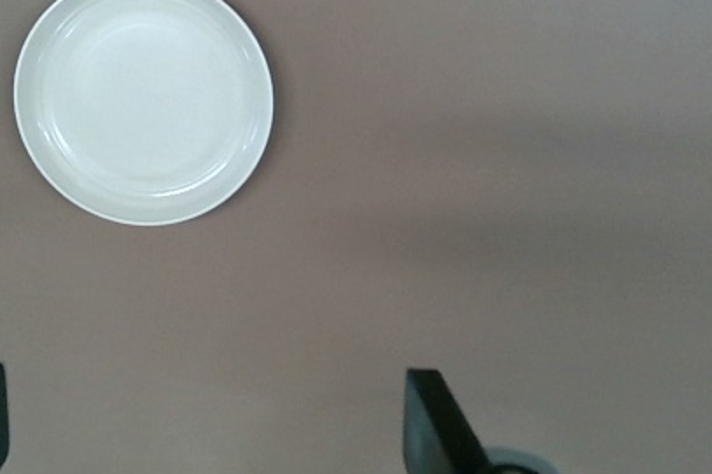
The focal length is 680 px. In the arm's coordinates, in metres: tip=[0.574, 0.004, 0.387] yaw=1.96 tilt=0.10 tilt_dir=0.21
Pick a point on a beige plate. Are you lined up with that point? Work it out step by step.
Beige plate: pixel (146, 100)
Going straight down, the gripper lands at: (246, 109)
Error right in the picture ≈ -0.080 m
Error up in the picture ≈ 0.007 m
Picture right, in the arm's axes = (cos(yaw), sin(yaw)) = (cos(1.96), sin(1.96)) = (-0.379, 0.925)
Picture up, in the arm's axes = (-sin(yaw), cos(yaw)) = (-0.925, -0.379)
Move = error right × picture right + error up × picture up = -0.080 × (-0.379, 0.925) + 0.007 × (-0.925, -0.379) = (0.024, -0.077) m
Goal = tip + move = (0.574, 0.004) + (0.024, -0.077) = (0.598, -0.073) m
Length of the move = √(0.024² + (-0.077)²) = 0.081 m
Lined up (within 0.02 m)? 0.081 ≥ 0.02, so no
